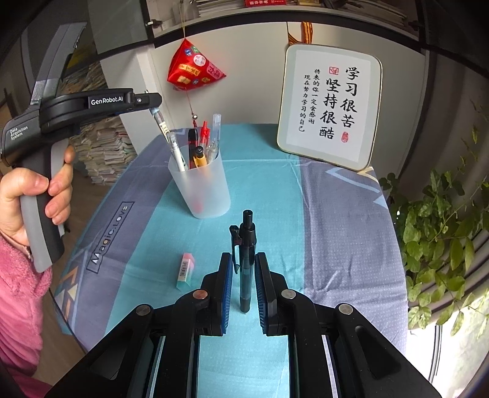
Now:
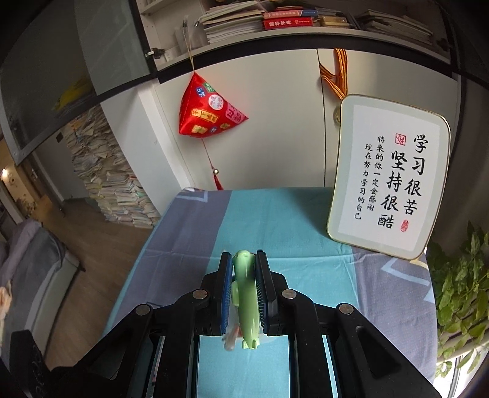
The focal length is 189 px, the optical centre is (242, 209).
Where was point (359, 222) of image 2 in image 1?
[303, 134]
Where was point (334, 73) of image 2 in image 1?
[300, 40]
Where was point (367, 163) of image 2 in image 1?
[306, 88]
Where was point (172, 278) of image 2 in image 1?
[147, 181]
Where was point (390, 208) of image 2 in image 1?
[329, 121]
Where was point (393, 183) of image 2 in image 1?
[329, 101]
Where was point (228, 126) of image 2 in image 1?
[208, 80]
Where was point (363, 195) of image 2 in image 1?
[304, 112]
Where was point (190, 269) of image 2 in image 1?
[163, 173]
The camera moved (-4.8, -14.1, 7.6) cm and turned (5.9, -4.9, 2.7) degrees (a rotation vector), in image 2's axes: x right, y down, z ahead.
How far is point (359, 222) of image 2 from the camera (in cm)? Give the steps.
Same point in image 1: (303, 134)
Lens distortion: too large to triangulate
Depth: about 26.4 cm
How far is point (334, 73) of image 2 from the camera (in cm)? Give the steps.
Same point in image 1: (300, 40)
Lens distortion: too large to triangulate
Depth: about 35.9 cm
